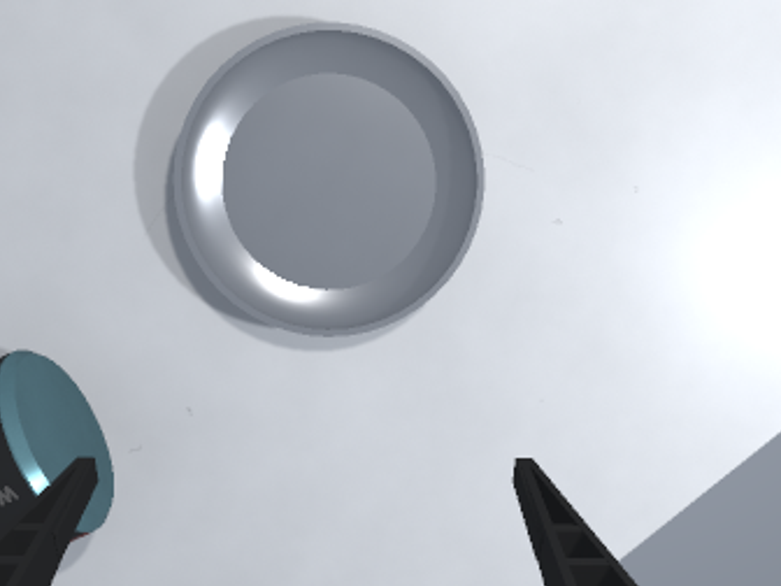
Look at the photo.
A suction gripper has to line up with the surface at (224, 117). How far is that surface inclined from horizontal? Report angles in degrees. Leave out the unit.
28
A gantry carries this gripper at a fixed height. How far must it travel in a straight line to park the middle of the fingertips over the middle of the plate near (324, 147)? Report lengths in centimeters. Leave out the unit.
6.2
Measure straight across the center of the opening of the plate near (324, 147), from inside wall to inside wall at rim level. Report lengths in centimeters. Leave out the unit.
13.8
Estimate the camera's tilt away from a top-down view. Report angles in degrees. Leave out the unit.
12
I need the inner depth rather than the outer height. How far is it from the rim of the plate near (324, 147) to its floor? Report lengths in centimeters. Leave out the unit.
1.3
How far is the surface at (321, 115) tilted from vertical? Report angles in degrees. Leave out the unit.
90
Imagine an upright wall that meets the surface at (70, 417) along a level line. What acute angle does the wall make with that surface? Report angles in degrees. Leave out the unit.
0
